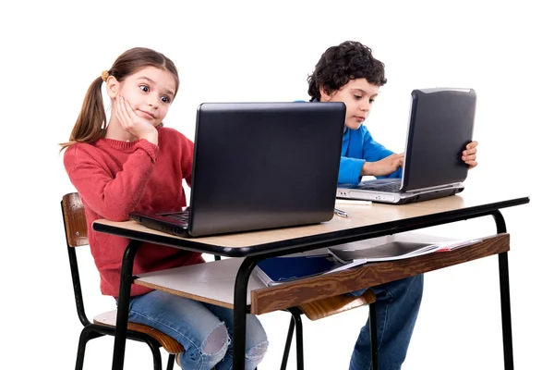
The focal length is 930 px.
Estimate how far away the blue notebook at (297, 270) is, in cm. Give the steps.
Opposite edges: (255, 275), (332, 257)
Physical size ≈ 20.5 cm
Apparent size = √((332 - 255)² + (275 - 257)²) = 79 px
Depth = focal length × physical size / apparent size = 930 × 20.5 / 79 = 241.3 cm
